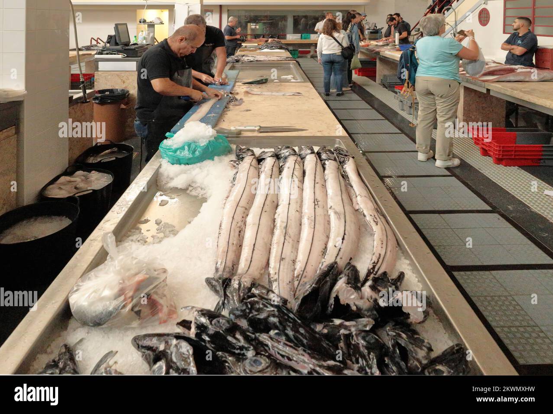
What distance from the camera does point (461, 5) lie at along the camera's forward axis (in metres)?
11.8

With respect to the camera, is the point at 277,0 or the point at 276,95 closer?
the point at 276,95

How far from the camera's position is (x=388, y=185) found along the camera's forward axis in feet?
15.7

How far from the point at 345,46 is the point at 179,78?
18.2 feet

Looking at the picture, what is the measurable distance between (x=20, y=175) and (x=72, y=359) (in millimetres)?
2506

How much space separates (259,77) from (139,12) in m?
11.6

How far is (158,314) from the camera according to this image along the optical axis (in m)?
1.45

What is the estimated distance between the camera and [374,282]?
5.10ft

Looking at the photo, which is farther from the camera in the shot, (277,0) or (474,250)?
(277,0)

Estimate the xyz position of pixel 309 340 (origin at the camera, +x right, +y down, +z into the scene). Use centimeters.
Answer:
(9, 37, 127)

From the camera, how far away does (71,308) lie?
1410 mm

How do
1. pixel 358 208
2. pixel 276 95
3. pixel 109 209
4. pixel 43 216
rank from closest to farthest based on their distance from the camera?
1. pixel 358 208
2. pixel 43 216
3. pixel 109 209
4. pixel 276 95

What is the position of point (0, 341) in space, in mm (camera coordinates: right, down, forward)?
(-1512, 741, 2501)

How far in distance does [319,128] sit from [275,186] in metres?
1.31

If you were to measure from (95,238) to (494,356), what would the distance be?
1.45m

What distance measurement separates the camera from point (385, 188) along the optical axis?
239 cm

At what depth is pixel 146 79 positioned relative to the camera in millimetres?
4346

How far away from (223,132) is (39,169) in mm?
1503

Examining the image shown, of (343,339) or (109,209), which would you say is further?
(109,209)

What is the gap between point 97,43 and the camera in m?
13.9

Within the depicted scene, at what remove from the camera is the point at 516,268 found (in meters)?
3.10

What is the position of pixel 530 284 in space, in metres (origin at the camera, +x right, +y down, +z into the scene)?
(1.61, 0.49, 2.91)
